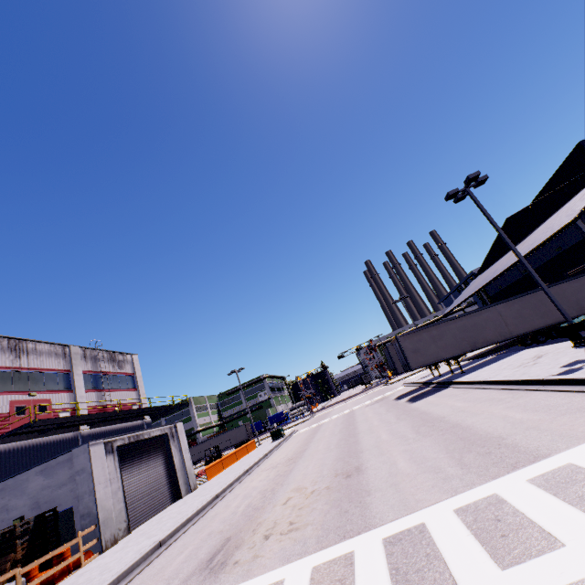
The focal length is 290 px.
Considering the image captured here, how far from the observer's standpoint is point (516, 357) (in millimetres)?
17734

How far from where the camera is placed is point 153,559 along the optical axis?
395 inches

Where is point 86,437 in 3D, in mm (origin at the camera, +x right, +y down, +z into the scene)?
(-16901, 11880, 23984)

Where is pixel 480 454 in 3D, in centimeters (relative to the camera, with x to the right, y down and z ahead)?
(461, 398, 718)

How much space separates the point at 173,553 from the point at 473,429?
10.8 meters

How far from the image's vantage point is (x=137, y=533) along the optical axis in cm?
1458

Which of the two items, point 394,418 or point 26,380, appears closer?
point 394,418

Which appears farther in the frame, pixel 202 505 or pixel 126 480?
pixel 126 480

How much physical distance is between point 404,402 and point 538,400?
43.6ft

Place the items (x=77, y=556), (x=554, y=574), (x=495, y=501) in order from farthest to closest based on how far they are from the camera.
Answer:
1. (x=77, y=556)
2. (x=495, y=501)
3. (x=554, y=574)

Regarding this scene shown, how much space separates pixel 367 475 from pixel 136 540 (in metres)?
11.3

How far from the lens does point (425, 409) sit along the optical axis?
15.6 meters

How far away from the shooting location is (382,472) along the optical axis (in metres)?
8.95

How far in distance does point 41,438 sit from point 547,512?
92.8 ft

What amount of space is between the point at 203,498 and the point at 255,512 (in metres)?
7.72

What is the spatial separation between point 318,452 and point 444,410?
7.50 meters

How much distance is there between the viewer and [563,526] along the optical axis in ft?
12.7

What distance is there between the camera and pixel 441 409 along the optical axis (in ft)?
45.8

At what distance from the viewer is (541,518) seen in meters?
4.20

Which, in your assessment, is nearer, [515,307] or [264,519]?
[264,519]

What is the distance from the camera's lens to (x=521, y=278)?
2955 cm

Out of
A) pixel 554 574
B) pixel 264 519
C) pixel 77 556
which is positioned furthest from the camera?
pixel 77 556

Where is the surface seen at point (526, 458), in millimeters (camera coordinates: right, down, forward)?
(4837, 3436, 6059)
